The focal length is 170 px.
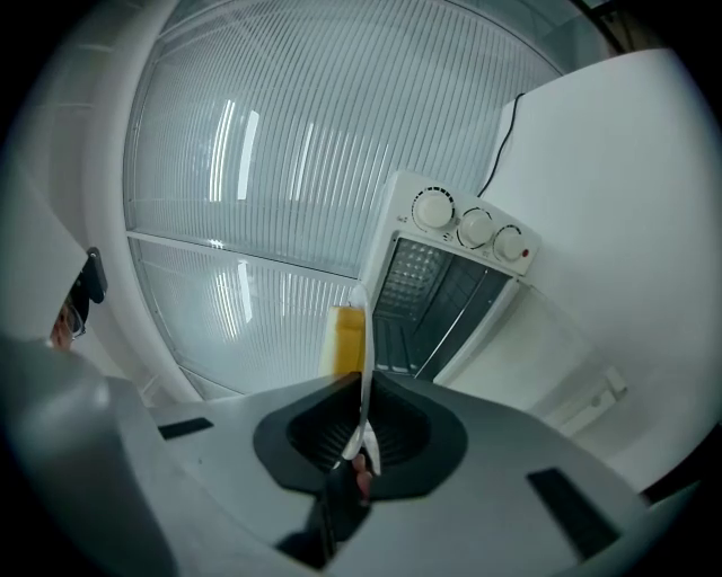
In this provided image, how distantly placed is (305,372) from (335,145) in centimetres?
93.9

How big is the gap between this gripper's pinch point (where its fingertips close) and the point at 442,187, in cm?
20.1

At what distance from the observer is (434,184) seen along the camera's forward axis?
0.544 ft

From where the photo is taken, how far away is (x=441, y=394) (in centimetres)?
6.6

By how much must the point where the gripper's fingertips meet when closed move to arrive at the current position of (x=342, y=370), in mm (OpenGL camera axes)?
(-7, -3, 0)

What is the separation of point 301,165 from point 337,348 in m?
0.492

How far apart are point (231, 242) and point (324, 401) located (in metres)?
0.639

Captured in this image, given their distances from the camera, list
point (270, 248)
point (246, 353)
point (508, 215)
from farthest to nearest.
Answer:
point (246, 353) → point (270, 248) → point (508, 215)

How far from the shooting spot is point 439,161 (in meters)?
0.381

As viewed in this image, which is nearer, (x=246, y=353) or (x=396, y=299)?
(x=396, y=299)

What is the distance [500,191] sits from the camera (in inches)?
12.68

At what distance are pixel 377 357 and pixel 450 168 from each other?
0.548m

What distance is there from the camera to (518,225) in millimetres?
183

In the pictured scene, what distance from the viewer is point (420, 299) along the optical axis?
517mm

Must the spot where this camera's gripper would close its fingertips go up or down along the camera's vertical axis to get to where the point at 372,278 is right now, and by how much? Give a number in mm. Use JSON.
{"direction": "up", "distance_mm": 63}

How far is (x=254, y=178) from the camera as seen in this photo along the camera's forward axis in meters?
0.401

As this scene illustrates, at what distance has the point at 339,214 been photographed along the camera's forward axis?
0.455m

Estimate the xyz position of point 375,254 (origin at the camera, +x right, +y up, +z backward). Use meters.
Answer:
(0.015, 0.041, -0.214)

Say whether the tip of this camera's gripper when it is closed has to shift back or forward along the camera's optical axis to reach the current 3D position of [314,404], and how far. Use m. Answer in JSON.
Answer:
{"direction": "back", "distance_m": 0.046}

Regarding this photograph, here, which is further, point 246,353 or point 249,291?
point 246,353

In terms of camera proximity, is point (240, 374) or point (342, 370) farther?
point (240, 374)

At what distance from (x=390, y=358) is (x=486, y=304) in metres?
0.262

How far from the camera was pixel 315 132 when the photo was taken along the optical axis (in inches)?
13.79

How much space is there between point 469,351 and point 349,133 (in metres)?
0.594

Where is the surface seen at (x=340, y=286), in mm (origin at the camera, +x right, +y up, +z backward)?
(-76, -1, -557)

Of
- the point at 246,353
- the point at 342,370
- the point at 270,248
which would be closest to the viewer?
the point at 342,370

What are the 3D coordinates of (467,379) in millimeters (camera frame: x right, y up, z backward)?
(227, -202, -311)
